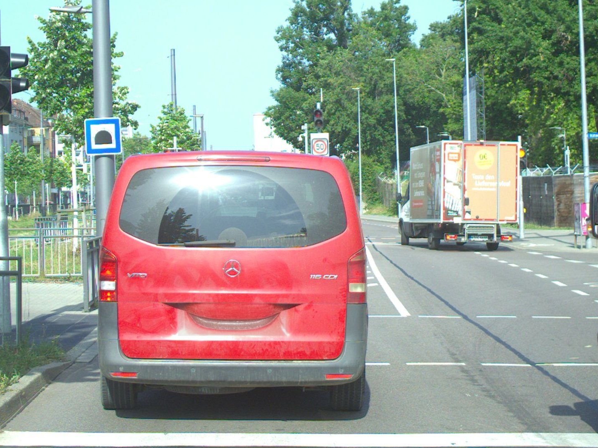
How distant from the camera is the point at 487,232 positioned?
38.9 m

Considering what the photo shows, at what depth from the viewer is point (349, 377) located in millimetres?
9059

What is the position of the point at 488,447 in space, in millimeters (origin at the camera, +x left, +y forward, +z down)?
(-1183, 8950, 1390)

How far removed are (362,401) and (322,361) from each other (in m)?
0.38

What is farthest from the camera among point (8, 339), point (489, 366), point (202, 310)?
point (8, 339)

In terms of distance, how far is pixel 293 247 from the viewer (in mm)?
9056

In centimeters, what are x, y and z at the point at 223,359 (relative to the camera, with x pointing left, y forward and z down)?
(48, 908, 86)

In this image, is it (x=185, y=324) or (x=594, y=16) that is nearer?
(x=185, y=324)

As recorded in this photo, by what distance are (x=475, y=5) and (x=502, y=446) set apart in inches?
2699

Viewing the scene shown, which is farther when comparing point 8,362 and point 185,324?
point 8,362

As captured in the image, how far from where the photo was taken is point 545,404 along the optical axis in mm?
10877

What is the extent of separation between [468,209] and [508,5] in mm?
39046

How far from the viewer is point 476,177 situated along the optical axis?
39.0 metres

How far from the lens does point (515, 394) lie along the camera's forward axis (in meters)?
11.3

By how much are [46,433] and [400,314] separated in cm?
975

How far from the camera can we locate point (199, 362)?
908 cm

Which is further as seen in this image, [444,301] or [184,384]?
[444,301]

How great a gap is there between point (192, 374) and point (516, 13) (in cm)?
6947

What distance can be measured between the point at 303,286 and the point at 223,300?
52 centimetres

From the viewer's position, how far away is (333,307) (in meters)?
9.08

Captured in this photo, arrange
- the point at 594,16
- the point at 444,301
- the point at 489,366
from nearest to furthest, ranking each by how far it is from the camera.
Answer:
the point at 489,366, the point at 444,301, the point at 594,16

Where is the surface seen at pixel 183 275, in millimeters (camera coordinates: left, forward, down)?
(733, 9040, 326)

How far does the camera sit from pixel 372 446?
8967mm
